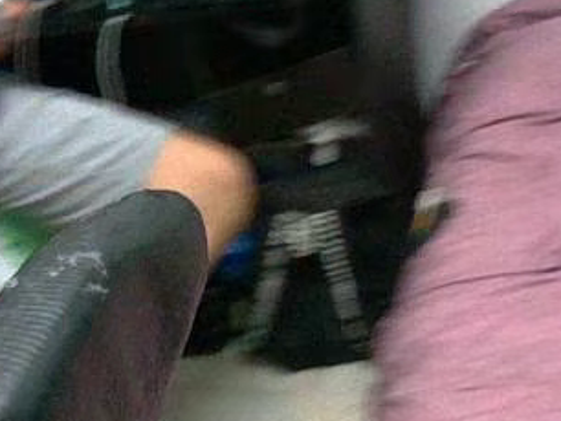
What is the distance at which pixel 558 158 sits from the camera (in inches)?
36.68

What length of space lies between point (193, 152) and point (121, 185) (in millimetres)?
99

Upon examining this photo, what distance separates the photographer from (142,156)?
3.210 ft

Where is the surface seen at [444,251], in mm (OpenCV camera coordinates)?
(186, 47, 833)

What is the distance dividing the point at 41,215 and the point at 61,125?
11.3 centimetres

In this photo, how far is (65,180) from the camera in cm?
95.5

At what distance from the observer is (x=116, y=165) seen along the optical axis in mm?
969

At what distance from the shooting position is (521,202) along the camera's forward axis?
85.0 centimetres

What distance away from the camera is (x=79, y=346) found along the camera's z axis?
0.07m

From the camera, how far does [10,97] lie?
0.97m

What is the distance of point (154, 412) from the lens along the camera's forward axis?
0.09 m

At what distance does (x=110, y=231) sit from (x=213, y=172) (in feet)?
3.00

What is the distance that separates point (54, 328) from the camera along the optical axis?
67 mm

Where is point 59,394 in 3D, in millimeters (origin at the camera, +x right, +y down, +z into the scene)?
(-18, 15, 65)

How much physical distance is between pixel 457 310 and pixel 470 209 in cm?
18.9

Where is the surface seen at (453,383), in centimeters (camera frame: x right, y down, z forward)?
(14.9, 15.0, 63.6)

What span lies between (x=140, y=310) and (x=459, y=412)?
22.58 inches
